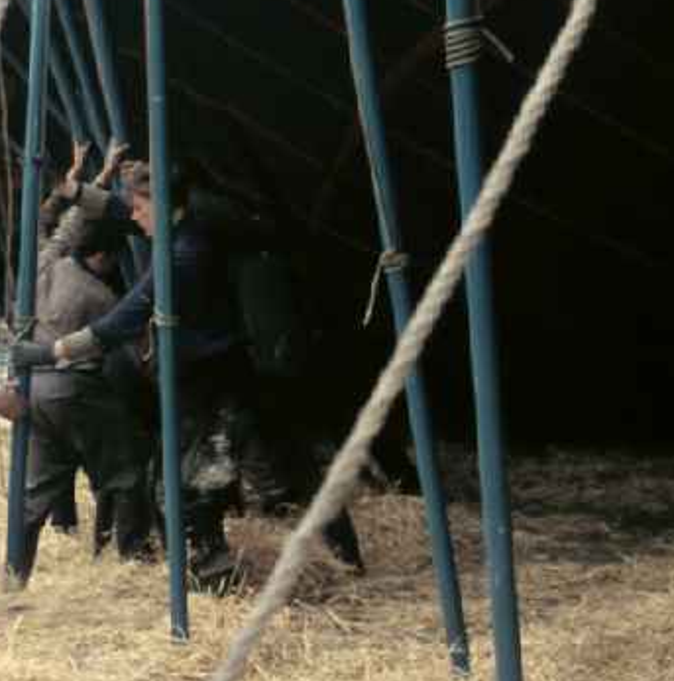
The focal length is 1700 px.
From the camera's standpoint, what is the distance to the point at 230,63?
8.46 m

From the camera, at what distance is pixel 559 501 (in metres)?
8.53

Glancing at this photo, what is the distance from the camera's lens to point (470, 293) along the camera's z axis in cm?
413

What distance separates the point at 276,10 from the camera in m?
7.94

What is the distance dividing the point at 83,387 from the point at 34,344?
33 cm

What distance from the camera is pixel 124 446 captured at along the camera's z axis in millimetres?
6598

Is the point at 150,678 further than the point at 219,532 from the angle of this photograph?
No

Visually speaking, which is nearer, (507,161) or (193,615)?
(507,161)

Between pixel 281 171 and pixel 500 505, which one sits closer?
pixel 500 505

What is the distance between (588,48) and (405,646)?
3110 mm

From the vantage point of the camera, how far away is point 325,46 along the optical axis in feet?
26.5

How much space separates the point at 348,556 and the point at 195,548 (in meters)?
0.68

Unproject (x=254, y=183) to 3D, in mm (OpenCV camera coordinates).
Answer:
(-351, -665, 7205)

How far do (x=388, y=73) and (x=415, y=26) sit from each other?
353 mm

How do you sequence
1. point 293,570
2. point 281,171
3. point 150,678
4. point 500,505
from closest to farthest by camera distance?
point 293,570 → point 500,505 → point 150,678 → point 281,171

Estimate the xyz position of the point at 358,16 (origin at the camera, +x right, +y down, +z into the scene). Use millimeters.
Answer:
(58, -898, 4740)

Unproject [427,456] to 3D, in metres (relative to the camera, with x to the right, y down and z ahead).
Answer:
(0.25, 0.32, 4.73)

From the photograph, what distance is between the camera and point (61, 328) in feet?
21.8

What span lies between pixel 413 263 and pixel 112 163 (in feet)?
11.3

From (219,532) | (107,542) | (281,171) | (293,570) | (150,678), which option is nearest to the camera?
(293,570)

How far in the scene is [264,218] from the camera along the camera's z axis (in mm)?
6390

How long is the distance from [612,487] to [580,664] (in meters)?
4.28

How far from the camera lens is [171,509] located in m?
5.46
